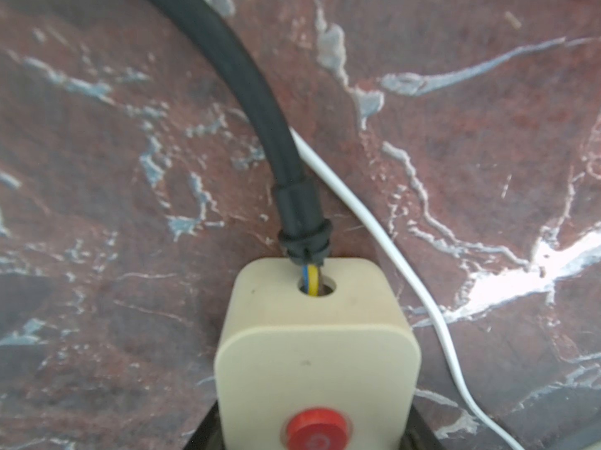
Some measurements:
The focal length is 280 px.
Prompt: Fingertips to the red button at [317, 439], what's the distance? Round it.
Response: The gap is 1 in.

